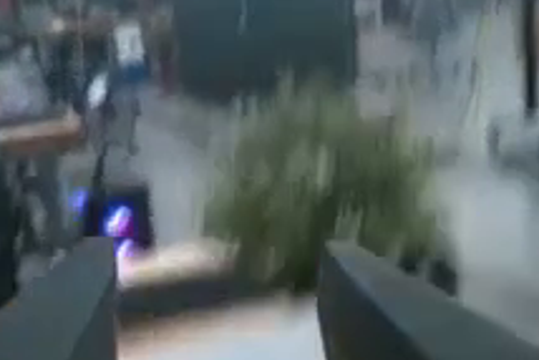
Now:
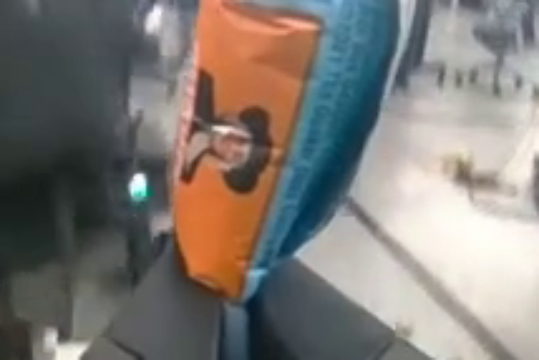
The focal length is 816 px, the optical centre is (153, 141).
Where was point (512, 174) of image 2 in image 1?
[471, 146]
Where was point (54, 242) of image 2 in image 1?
moved
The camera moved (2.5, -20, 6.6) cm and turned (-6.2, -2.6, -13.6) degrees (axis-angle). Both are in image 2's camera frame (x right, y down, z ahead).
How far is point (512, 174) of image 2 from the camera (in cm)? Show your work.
In image 1: (471, 146)
Lens distortion: small
Without the rotation = (471, 146) rotated by (6.2, 2.6, 13.6) degrees = (514, 138)
Parallax in y = 138 - 174 = -36 px
Pixels from centre = 138 - 141 = -3 px
Depth = (focal length × move down - pixels from centre × move ahead) / parallax = (816 × (-20) - (-3) × 6.6) / (-36) = (-16320 - (-19.8)) / (-36) = -16300.2 / (-36) = 452.8 cm
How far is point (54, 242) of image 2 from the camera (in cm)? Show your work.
In image 1: it moved, so can't triangulate
Depth ≈ 24.4 cm
